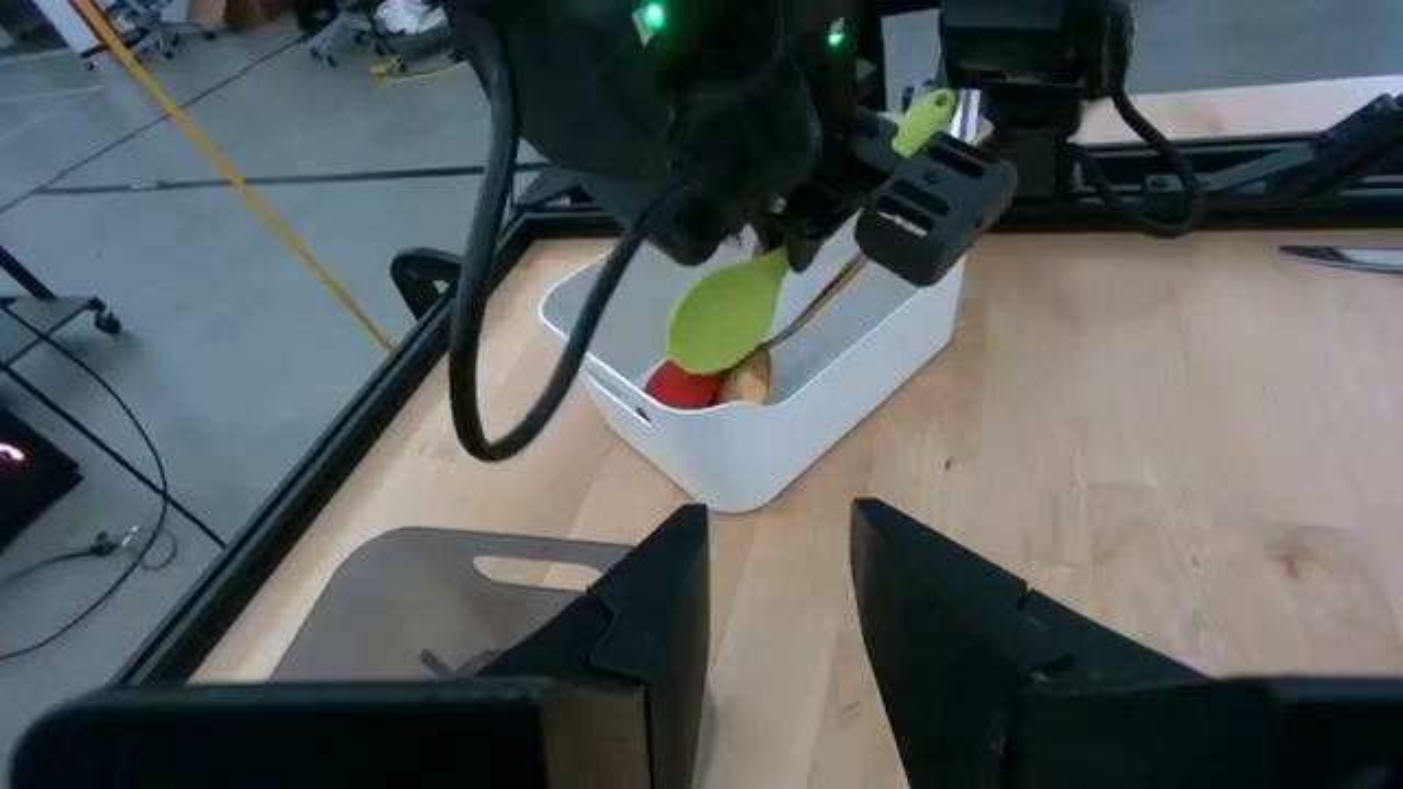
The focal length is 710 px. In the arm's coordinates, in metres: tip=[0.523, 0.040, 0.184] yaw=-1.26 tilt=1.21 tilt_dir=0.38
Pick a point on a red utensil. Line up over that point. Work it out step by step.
Red utensil: pixel (685, 384)
Spot straight below the gripper: below the picture
Offset right in the picture: about -0.049 m
Offset up in the picture: about 0.210 m
Picture right, in the arm's axes = (cos(yaw), sin(yaw)) = (cos(-1.26), sin(-1.26)) = (0.306, -0.952)
Picture up, in the arm's axes = (-sin(yaw), cos(yaw)) = (0.952, 0.306)
Move = offset right * picture right + offset up * picture up = -0.049 * (0.306, -0.952) + 0.210 * (0.952, 0.306) = (0.185, 0.111) m
Target = tip + move = (0.523, 0.040) + (0.185, 0.111) = (0.708, 0.151) m
Distance to move = sqrt(0.185^2 + 0.111^2) = 0.216 m
Already lined up (within 0.02 m)? 0.216 >= 0.02, so no
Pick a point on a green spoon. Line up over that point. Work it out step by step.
Green spoon: pixel (724, 312)
Spot straight below the gripper: below the picture
Offset right in the picture: about -0.021 m
Offset up in the picture: about 0.207 m
Picture right, in the arm's axes = (cos(yaw), sin(yaw)) = (cos(-1.26), sin(-1.26)) = (0.306, -0.952)
Picture up, in the arm's axes = (-sin(yaw), cos(yaw)) = (0.952, 0.306)
Move = offset right * picture right + offset up * picture up = -0.021 * (0.306, -0.952) + 0.207 * (0.952, 0.306) = (0.191, 0.083) m
Target = tip + move = (0.523, 0.040) + (0.191, 0.083) = (0.714, 0.123) m
Distance to move = sqrt(0.191^2 + 0.083^2) = 0.208 m
Already lined up (within 0.02 m)? 0.208 >= 0.02, so no
